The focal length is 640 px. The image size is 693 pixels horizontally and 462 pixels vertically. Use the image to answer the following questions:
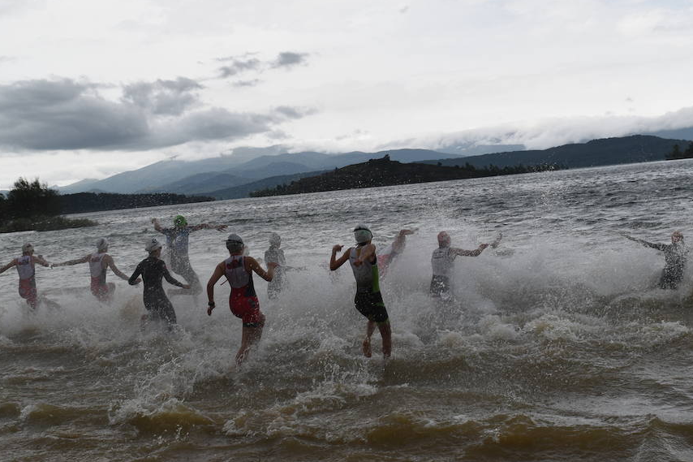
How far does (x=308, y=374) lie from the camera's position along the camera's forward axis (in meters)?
10.6

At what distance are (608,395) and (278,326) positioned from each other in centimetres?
746

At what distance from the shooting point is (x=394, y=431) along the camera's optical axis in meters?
7.80

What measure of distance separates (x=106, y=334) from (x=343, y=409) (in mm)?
8290

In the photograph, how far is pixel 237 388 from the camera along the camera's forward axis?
400 inches

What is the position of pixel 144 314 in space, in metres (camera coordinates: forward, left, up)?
(14.41, 4.47, -1.83)

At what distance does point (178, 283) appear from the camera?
13.5m

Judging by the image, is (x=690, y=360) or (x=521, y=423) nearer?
(x=521, y=423)

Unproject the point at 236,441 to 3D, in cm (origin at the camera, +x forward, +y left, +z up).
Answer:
(806, 134, -256)

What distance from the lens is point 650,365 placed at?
946 centimetres

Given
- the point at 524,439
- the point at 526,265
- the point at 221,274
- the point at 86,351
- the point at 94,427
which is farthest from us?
the point at 526,265

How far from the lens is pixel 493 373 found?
9738 mm

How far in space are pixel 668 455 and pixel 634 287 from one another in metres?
9.08

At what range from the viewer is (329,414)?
8.66 m

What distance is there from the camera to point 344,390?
9471 mm

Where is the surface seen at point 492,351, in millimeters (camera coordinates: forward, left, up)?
(10821, -2460, -2012)

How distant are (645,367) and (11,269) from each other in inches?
1317

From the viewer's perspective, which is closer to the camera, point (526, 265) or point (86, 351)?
point (86, 351)

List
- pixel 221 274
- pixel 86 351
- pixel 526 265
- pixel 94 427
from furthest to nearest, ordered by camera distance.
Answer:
pixel 526 265
pixel 86 351
pixel 221 274
pixel 94 427

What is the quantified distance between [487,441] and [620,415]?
1.71 m

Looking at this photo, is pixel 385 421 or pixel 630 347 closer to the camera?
pixel 385 421

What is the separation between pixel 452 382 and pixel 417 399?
36.2 inches

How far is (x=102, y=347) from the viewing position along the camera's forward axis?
13.8 metres
